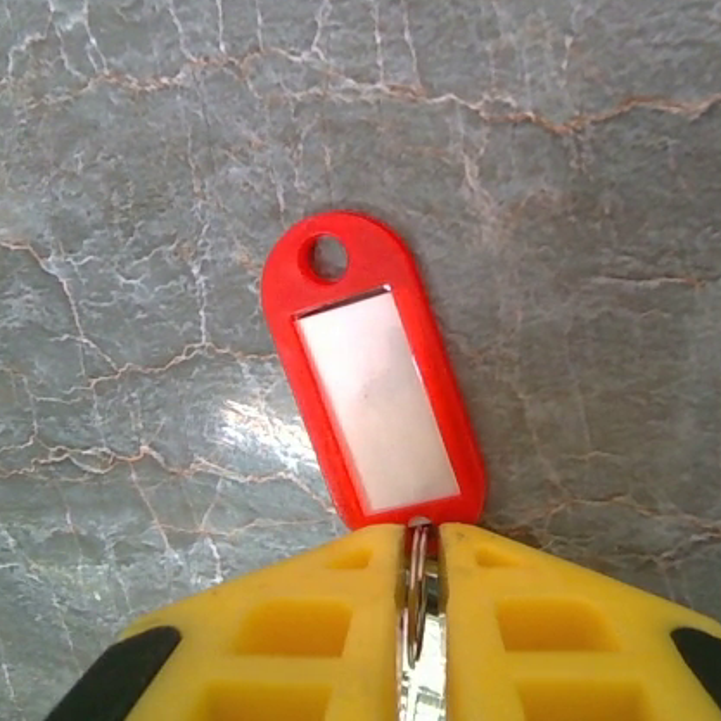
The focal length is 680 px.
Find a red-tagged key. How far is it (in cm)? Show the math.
Location: (351, 322)
Edge pixels: (315, 217), (419, 516)
Apparent size = √((419 − 315)² + (516 − 217)²) = 317 px
Real size ≈ 4.3 cm
Depth = focal length × real size / apparent size = 680 × 4.3 / 317 = 9.2 cm
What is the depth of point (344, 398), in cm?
9.3
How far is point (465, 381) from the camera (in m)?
0.091
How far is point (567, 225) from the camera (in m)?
0.083
